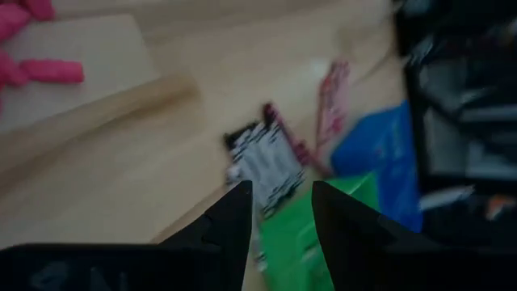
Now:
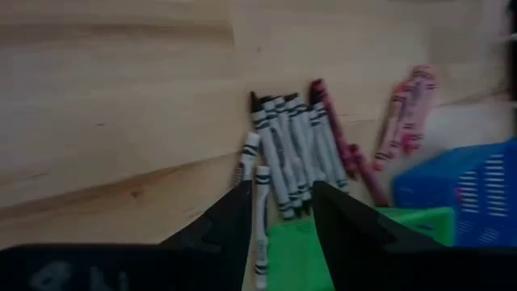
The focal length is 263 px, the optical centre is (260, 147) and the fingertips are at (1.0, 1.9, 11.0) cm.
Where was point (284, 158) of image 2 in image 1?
[259, 174]
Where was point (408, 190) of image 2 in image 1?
[343, 161]
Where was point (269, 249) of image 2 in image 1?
[262, 242]
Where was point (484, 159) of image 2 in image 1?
[390, 129]
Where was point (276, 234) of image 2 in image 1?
[266, 230]
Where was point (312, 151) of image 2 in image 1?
[275, 161]
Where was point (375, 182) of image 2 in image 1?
[320, 162]
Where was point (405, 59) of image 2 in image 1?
[323, 56]
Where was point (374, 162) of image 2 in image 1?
[317, 149]
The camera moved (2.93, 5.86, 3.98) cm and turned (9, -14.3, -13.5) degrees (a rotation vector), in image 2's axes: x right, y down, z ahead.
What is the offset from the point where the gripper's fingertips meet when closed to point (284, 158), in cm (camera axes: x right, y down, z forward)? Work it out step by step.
Match in image 1: (259, 174)
Lens distortion: small
Without the rotation = (259, 174) rotated by (-9, 14.3, 13.5) degrees = (315, 225)
Parallax in y = 225 - 158 = 67 px
Pixels from centre = 225 - 147 = 78 px
Depth = (focal length * move down - pixels from centre * move ahead) / parallax = (263 * 5.86 - 78 * 3.98) / 67 = (1541.18 - 310.44) / 67 = 1230.74 / 67 = 18.4 cm
Right of the camera = (x - centre x) * depth / focal length = (284 - 260) * 18.4 / 263 = 1.7 cm
Down from the camera = (y - centre y) * depth / focal length = (158 - 147) * 18.4 / 263 = 0.8 cm
Offset = (right, down, depth) - fingertips = (1.7, 0.8, 18.4) - (1.0, 1.9, 11.0) = (0.7, -1.1, 7.4) cm
Between the fingers? no
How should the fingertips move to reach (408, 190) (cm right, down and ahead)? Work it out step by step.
Match in image 1: (343, 161)
Lens distortion: small
Without the rotation = (343, 161) rotated by (-9, 14.3, 13.5) degrees = (414, 238)
Parallax in y = 238 - 190 = 48 px
Pixels from centre = 238 - 147 = 91 px
Depth = (focal length * move down - pixels from centre * move ahead) / parallax = (263 * 5.86 - 91 * 3.98) / 48 = (1541.18 - 362.18) / 48 = 1179 / 48 = 24.6 cm
Right of the camera ~ 14.0 cm
Down from the camera ~ 4.0 cm
Offset = (right, down, depth) - fingertips = (14.0, 4.0, 24.6) - (1.0, 1.9, 11.0) = (13.0, 2.1, 13.6) cm
Between the fingers? no
